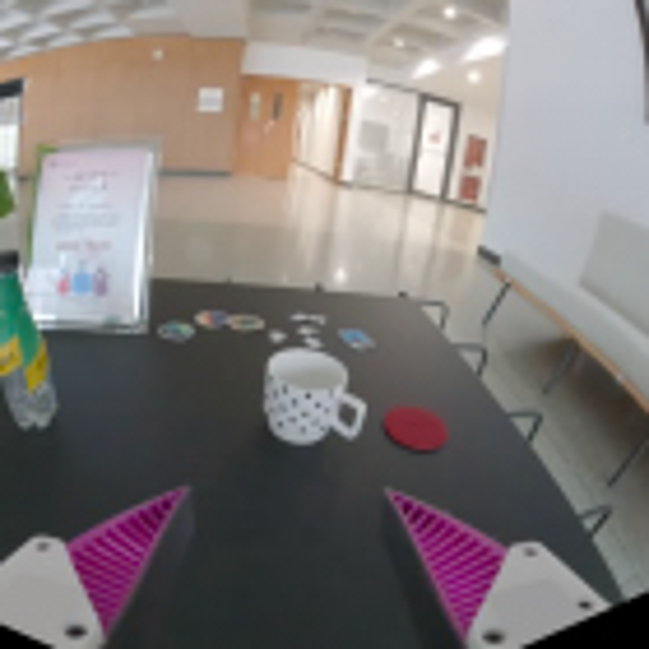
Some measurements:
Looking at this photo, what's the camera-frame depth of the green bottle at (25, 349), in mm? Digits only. 336
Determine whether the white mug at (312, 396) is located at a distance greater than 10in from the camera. Yes
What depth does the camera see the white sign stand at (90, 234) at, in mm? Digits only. 586
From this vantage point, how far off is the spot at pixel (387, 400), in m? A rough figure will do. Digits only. 0.57
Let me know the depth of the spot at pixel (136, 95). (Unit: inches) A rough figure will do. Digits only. 236
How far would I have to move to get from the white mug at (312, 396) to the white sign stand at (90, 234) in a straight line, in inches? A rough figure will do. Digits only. 19
